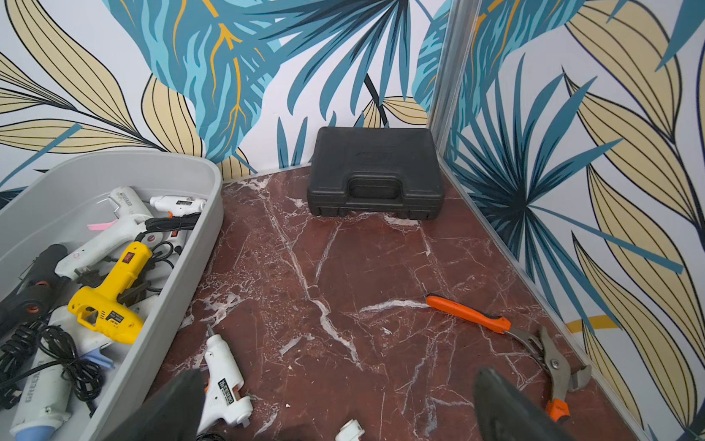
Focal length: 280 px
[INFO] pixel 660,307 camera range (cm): 33.5
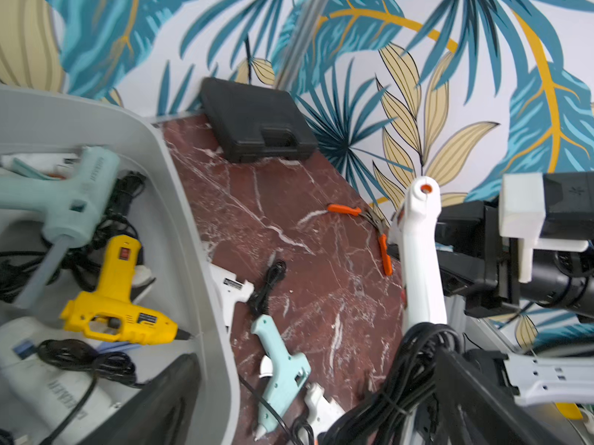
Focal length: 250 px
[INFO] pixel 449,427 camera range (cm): 8.3
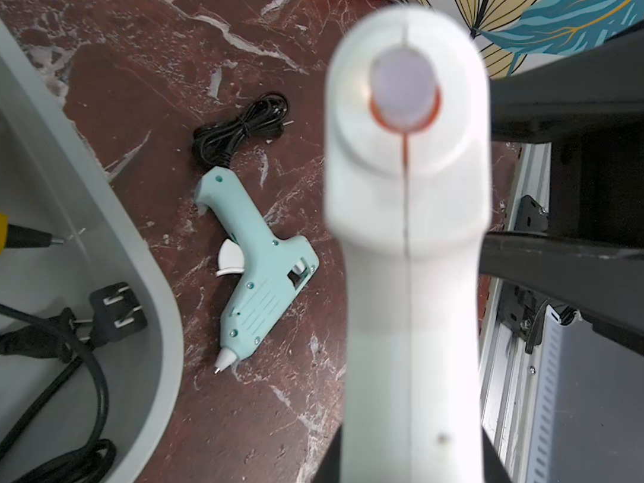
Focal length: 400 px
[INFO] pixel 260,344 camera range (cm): 32.0
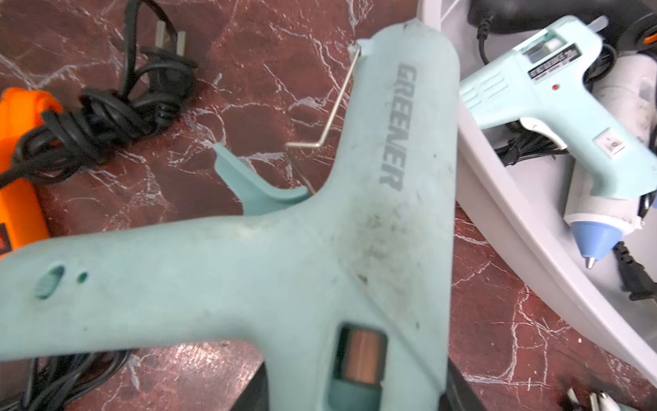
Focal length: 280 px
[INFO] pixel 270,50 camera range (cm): 21.3
